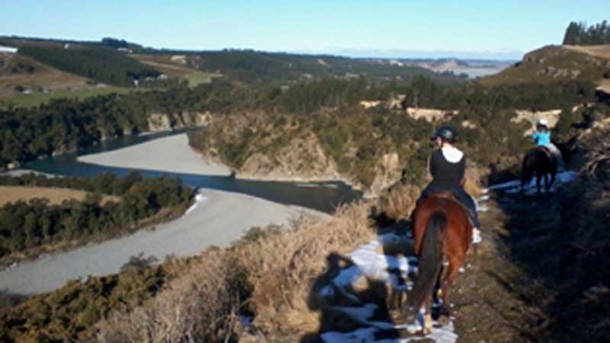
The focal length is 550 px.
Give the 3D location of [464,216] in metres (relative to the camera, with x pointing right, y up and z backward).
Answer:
(1.52, -0.42, -5.20)

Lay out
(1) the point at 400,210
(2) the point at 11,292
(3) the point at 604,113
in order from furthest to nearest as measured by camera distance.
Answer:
(3) the point at 604,113, (2) the point at 11,292, (1) the point at 400,210

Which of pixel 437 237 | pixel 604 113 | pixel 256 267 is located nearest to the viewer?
pixel 437 237

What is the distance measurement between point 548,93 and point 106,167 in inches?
1749

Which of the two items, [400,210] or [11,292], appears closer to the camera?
[400,210]

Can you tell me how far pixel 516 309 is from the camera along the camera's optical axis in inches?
201

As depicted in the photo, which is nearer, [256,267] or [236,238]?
[256,267]

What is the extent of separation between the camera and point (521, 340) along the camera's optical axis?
4480 mm

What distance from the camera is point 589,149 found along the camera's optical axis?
34.0ft

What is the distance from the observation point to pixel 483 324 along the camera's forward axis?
496 cm

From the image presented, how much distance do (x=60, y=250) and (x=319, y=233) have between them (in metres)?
28.2

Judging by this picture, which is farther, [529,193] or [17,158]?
[17,158]

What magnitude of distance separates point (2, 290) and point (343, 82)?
5728 cm

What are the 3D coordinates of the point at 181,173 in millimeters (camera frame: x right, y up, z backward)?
(-12462, -193, -55500)

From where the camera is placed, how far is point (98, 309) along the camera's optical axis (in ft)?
39.3

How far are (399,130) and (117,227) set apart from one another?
29228mm

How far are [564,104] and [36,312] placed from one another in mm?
42895

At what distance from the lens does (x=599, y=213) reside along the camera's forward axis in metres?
6.64

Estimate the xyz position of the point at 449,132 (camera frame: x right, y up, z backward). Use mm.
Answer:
(1460, 397, -5543)

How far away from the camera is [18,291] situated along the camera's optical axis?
24484mm

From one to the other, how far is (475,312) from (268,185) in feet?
157

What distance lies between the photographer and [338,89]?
72.4 m

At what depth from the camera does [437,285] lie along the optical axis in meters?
5.67
